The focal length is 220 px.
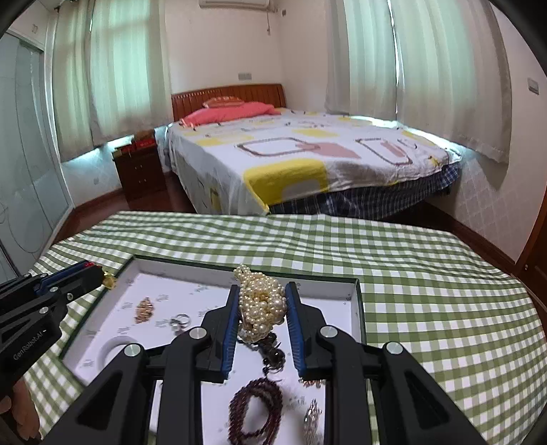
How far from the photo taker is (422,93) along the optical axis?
1024 mm

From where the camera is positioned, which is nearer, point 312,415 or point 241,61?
point 312,415

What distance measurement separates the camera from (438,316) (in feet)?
0.691

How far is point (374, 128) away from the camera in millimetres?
1225

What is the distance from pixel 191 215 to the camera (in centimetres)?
50.0

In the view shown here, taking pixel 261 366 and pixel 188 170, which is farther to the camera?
pixel 188 170

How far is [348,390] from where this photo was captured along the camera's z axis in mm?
46

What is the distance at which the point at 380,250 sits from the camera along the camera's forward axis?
14.26 inches

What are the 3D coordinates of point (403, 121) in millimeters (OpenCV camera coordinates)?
(961, -755, 1290)

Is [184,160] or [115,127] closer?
[184,160]

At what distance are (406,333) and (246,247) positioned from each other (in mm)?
263

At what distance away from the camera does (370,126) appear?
50.84 inches

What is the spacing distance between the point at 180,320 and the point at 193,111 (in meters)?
2.382

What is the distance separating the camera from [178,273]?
0.288 meters

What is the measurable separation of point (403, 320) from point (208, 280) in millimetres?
263

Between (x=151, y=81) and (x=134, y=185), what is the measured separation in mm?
1116

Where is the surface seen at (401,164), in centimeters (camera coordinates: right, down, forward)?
(51.4, -24.0, 74.9)
